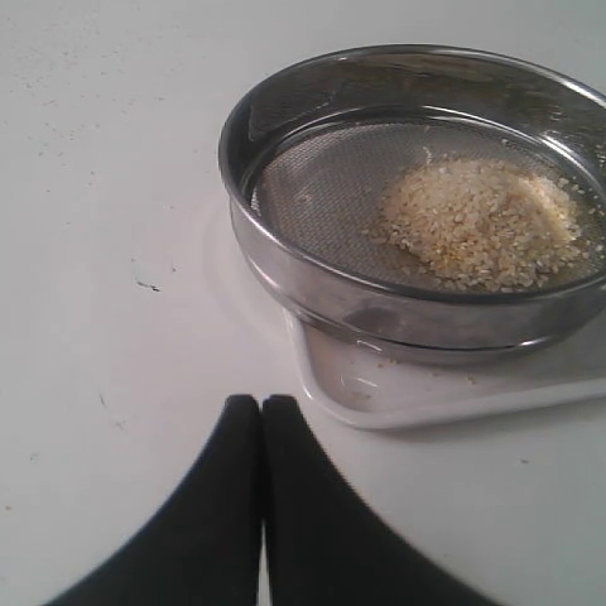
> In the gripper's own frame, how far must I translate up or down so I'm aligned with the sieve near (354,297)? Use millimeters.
The gripper's vertical error to the sieve near (354,297), expressed in its own frame, is 24 mm down.
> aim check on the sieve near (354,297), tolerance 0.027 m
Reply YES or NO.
NO
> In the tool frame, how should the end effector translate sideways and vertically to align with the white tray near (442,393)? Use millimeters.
The sideways and vertical offset from the gripper's axis to the white tray near (442,393) is 80 mm to the right and 69 mm down.
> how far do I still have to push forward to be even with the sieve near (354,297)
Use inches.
Measured along the approach axis, the fingertips are short of the sieve near (354,297) by 5.1 in.
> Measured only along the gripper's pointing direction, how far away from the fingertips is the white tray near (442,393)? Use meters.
Only counting the approach direction, the white tray near (442,393) is forward of the fingertip plane by 0.131 m.
